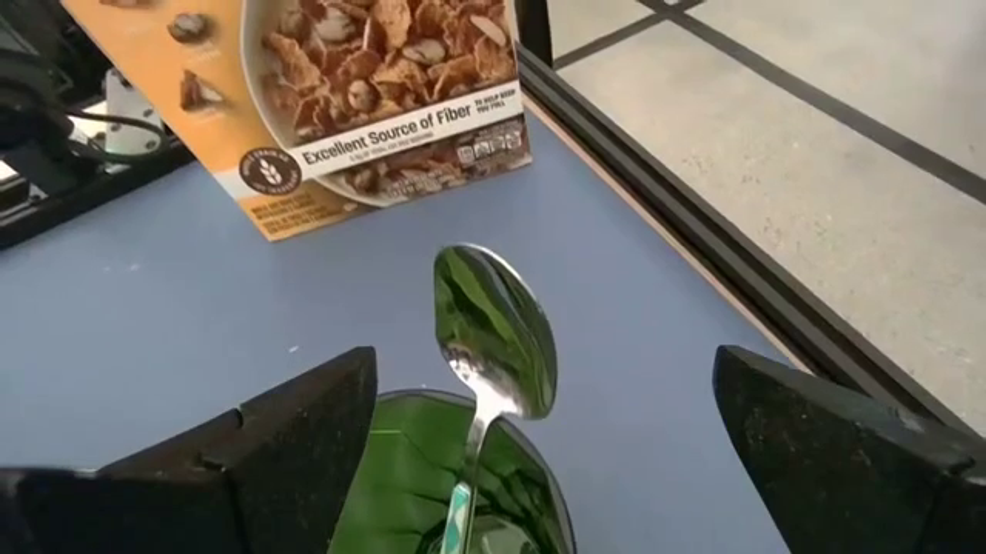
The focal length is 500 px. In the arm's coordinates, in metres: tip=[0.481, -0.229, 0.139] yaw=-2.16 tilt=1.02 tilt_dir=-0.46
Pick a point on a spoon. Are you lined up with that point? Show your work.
Spoon: at (490, 322)
Going straight down, the gripper lands at: (540, 363)
Error right in the picture ≈ -0.009 m
Error up in the picture ≈ 0.006 m
Picture right, in the arm's axes = (cos(yaw), sin(yaw)) = (cos(-2.16), sin(-2.16)) = (-0.556, -0.831)
Picture up, in the arm's axes = (-sin(yaw), cos(yaw)) = (0.831, -0.556)
Move = error right × picture right + error up × picture up = -0.009 × (-0.556, -0.831) + 0.006 × (0.831, -0.556) = (0.010, 0.004) m
New position = tip + move = (0.481, -0.229) + (0.010, 0.004) = (0.491, -0.225) m
Length of the move = √(0.010² + 0.004²) = 0.011 m
Lined up (within 0.02 m)? 0.011 < 0.02, so yes
